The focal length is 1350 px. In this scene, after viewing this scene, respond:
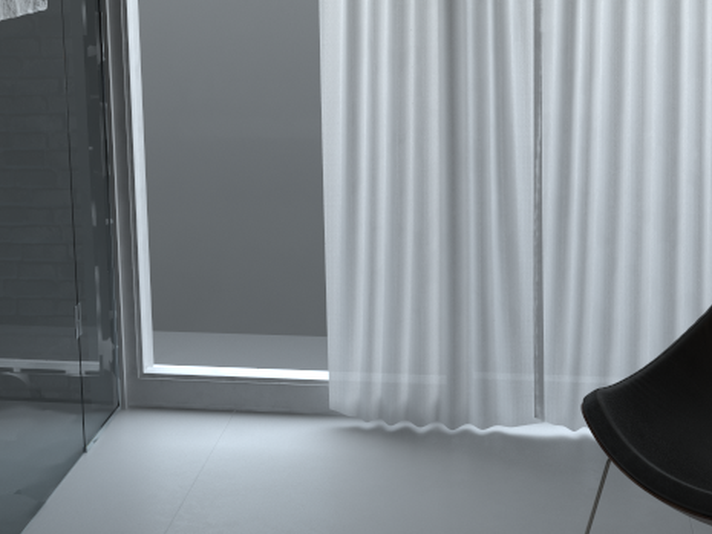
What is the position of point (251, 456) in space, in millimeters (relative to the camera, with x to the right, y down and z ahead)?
(-297, 532, 3916)

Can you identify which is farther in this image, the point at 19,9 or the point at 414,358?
the point at 414,358

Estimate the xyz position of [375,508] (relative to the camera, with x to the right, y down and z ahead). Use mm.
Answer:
(48, 616, 3597)

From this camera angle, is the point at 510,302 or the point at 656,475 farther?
the point at 510,302

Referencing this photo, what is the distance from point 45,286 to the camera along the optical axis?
11.7 feet

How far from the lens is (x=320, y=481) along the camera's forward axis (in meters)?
3.76

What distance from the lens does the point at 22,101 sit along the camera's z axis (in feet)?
10.9

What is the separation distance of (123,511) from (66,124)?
1040mm

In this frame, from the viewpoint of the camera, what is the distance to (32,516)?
355cm

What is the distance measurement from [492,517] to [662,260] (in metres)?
0.89

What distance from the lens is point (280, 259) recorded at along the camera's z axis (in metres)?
4.15

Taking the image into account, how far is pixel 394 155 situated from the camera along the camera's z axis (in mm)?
3856

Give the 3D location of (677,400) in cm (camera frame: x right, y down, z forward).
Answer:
(74, 30, 325)

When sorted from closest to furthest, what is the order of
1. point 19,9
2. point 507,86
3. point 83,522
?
point 19,9, point 83,522, point 507,86

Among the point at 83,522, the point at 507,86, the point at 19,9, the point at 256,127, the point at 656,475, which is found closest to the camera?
the point at 656,475

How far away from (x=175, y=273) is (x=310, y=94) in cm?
71

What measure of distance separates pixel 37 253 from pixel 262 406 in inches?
40.0

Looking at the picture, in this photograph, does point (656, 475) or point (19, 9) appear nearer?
point (656, 475)

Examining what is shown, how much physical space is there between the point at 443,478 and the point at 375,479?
0.60 feet

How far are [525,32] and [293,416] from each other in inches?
53.7

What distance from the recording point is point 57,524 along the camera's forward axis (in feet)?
11.6

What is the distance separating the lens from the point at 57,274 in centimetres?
365

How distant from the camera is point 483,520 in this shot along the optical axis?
3.53 metres
